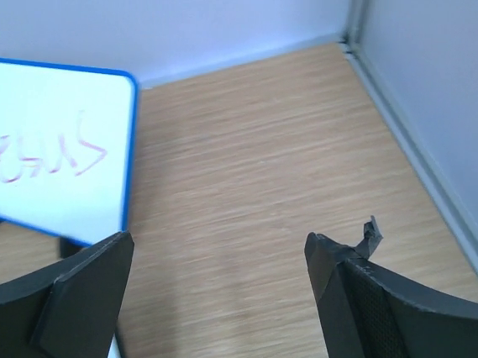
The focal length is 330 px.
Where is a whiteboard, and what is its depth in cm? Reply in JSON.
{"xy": [44, 140], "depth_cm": 40.2}
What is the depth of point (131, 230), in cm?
42.6
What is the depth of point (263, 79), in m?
0.523
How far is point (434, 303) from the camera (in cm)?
7.1
